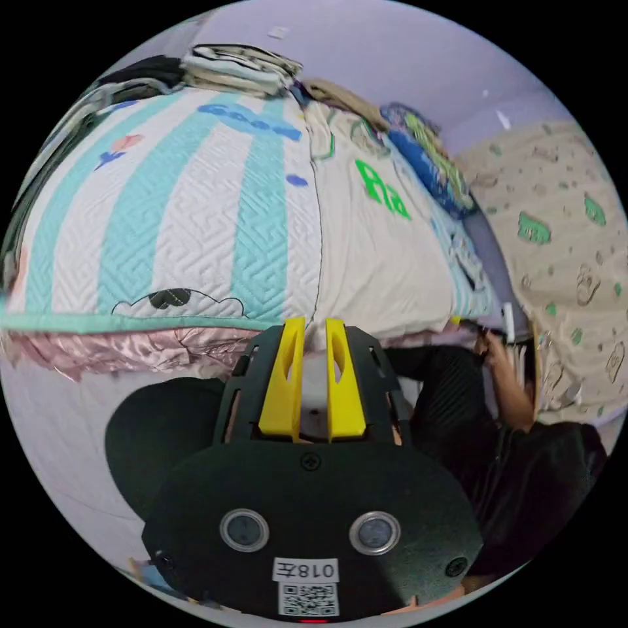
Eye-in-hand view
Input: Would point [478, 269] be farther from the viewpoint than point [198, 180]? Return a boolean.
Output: True
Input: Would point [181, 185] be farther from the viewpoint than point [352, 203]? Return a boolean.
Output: False
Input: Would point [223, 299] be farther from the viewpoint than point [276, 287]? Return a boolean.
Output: False
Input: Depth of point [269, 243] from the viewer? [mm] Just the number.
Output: 228
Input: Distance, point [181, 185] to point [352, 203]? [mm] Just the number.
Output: 336
